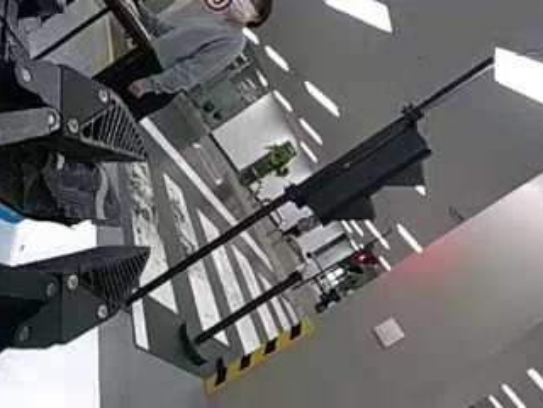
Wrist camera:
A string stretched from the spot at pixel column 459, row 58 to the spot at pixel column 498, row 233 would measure 144 cm.
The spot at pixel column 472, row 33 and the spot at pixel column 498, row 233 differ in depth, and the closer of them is the spot at pixel column 498, row 233.
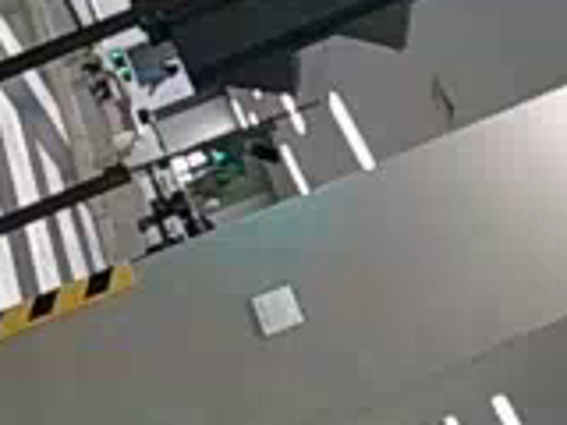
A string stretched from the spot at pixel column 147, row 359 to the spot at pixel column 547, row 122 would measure 147 cm.
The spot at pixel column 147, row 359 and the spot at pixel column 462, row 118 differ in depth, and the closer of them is the spot at pixel column 147, row 359.
